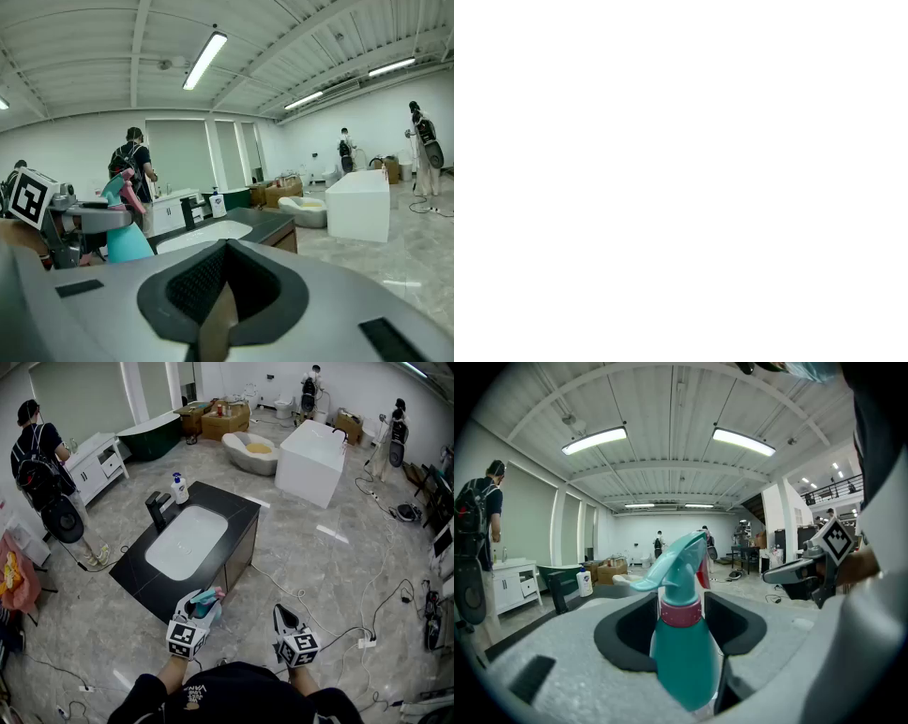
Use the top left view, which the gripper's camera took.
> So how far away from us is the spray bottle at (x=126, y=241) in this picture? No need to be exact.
It's about 0.2 m away.
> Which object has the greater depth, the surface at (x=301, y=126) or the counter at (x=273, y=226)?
The surface at (x=301, y=126) is more distant.
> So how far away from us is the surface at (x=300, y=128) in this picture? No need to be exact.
I'd estimate 4.5 m.
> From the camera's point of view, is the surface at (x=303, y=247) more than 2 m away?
No
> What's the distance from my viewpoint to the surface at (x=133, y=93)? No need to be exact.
1.9 m, roughly.
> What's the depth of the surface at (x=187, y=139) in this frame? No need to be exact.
Looks like 3.3 m.
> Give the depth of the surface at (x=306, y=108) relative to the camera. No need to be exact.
Maybe 4.0 m.
